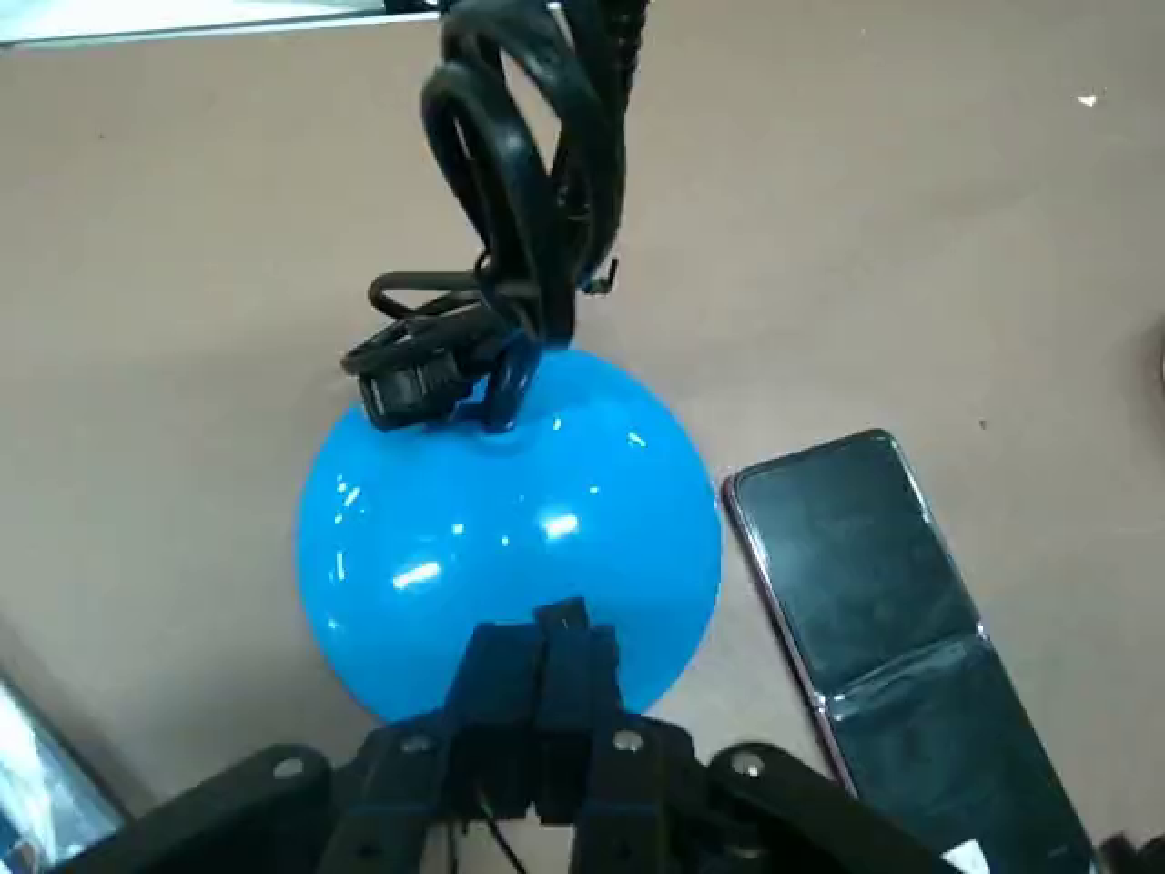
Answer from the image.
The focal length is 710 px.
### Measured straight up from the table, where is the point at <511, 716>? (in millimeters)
124

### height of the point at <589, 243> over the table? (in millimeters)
153

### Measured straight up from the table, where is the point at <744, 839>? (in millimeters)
144

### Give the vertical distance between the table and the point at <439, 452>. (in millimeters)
17

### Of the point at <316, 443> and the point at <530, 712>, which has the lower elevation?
point at <316, 443>

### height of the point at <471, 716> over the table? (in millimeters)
123

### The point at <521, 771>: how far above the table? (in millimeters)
120

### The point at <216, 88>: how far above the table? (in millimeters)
0

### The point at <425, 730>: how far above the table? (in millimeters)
127

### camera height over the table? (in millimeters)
238

